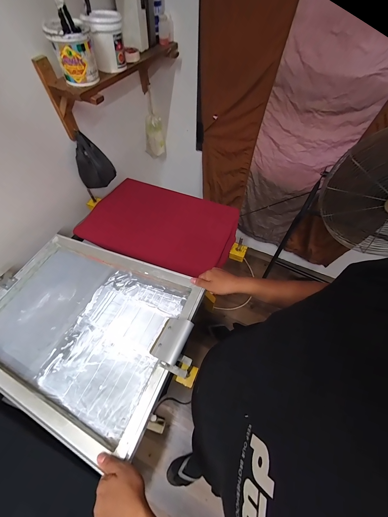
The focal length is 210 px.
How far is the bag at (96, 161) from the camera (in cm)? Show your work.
Edges: (76, 134), (115, 177)
Actual size ≈ 25.9 cm
Apparent size = √((115 - 76)² + (177 - 134)²) = 58 px
Distance from the camera = focal length × actual size / apparent size = 210 × 25.9 / 58 = 93.8 cm
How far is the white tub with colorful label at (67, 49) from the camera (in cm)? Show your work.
Edges: (58, 20), (88, 86)
Actual size ≈ 22.2 cm
Apparent size = √((88 - 58)² + (86 - 20)²) = 72 px
Distance from the camera = focal length × actual size / apparent size = 210 × 22.2 / 72 = 64.8 cm
